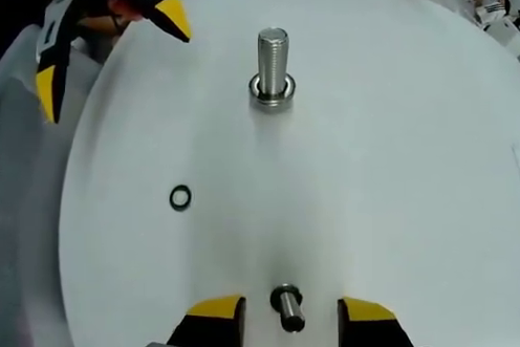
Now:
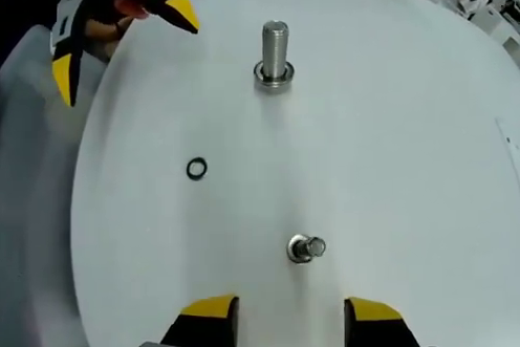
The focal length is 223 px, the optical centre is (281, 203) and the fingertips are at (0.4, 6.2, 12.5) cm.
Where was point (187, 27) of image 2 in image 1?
[178, 35]
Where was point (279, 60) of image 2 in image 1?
[277, 74]
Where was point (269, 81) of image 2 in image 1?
[267, 98]
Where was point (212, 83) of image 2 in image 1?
[204, 96]
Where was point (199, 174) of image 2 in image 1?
[183, 204]
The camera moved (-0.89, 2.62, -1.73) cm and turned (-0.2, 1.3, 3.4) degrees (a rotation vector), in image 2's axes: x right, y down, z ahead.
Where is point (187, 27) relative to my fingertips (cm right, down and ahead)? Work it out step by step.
Match in image 1: (178, 35)
Lens distortion: too large to triangulate
Depth by eye ≈ 14.3 cm
Right of the camera ≈ -8.7 cm
Down from the camera ≈ -16.2 cm
From the fingertips = (right, down, depth) - fingertips = (-8.7, -16.2, 14.3) - (0.4, 6.2, 12.5) = (-9.1, -22.4, 1.8) cm
Is that point where the fingertips would close? no
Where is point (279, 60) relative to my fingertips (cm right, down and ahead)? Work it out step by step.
Match in image 1: (277, 74)
Lens distortion: large, but it mostly cancels out here
Without the rotation = (277, 74) rotated by (0.2, -1.3, -3.4) degrees = (264, 73)
Shift in x = 264 - 279 = -15 px
Pixels from centre = 264 - 281 = -17 px
Depth = (focal length × move right - pixels from centre × move ahead) / shift = (223 × (-0.89) - (-17) × (-1.73)) / (-15) = (-198.47 - 29.41) / (-15) = -227.88 / (-15) = 15.2 cm
Right of the camera ≈ -0.2 cm
Down from the camera ≈ -11.5 cm
From the fingertips = (right, down, depth) - fingertips = (-0.2, -11.5, 15.2) - (0.4, 6.2, 12.5) = (-0.6, -17.7, 2.7) cm
Is that point where the fingertips would close? no
